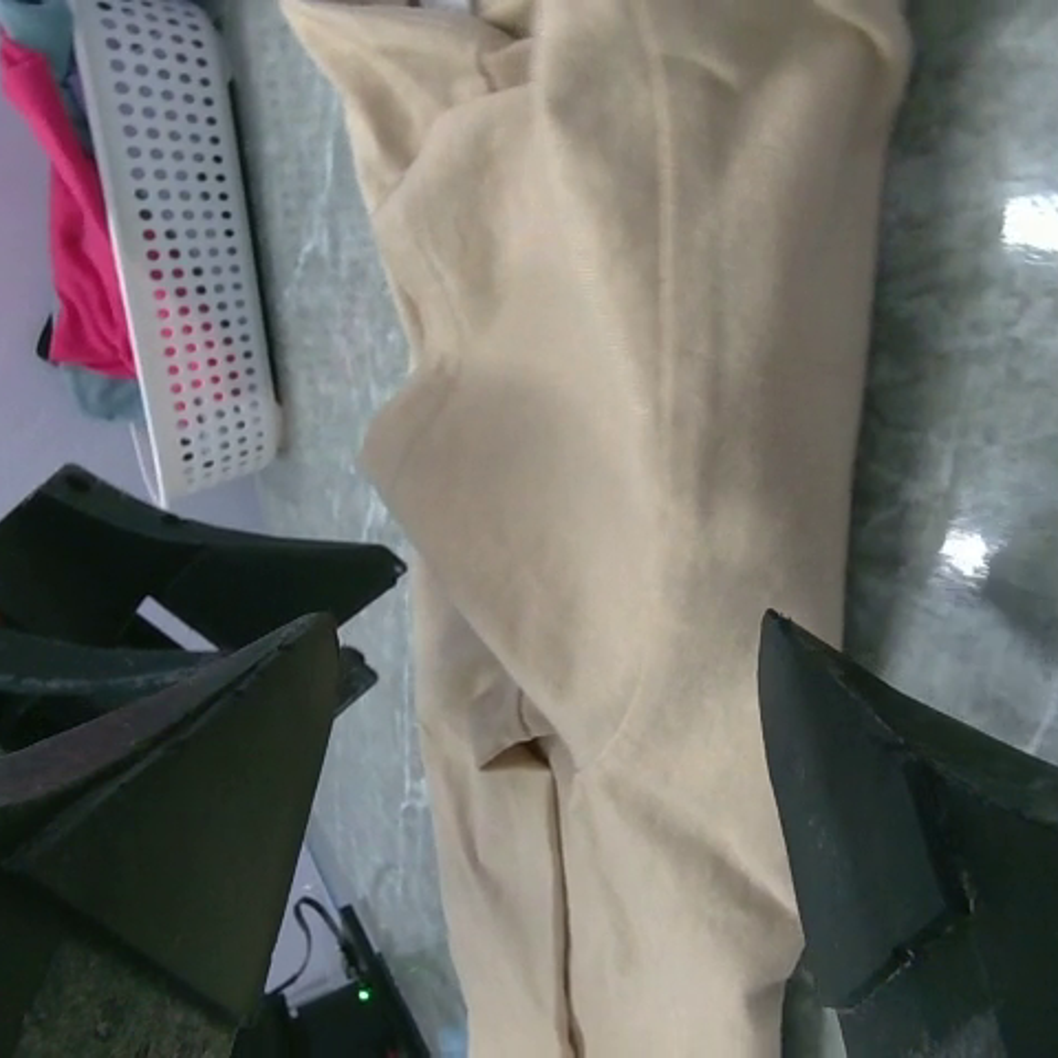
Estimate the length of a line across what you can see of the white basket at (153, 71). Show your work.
Real size: about 8.3 cm
Edges: (116, 254), (251, 233)
Size in pixels = sqrt((251 - 116)^2 + (254 - 233)^2) = 137 px
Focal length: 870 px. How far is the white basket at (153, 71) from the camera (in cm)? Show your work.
Distance from the camera = focal length * real size / size in pixels = 870 * 8.3 / 137 = 52.7 cm
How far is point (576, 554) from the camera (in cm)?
22.3
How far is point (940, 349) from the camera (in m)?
0.143
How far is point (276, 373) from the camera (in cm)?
59.6
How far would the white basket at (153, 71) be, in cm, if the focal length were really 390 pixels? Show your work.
Distance from the camera = focal length * real size / size in pixels = 390 * 8.3 / 137 = 23.6 cm
